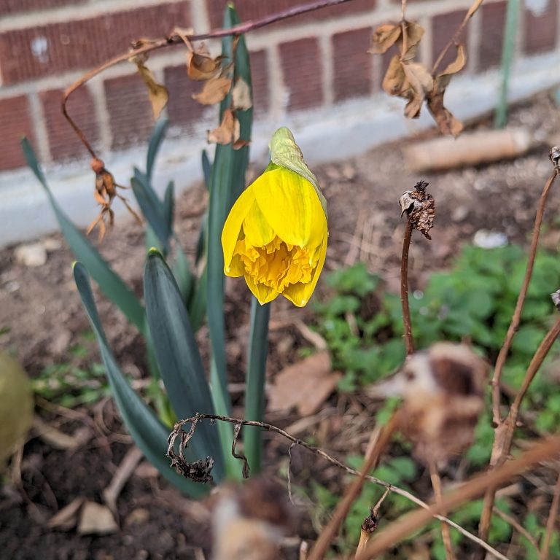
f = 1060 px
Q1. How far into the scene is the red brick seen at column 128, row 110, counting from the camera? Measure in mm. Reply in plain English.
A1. 817 mm from the camera.

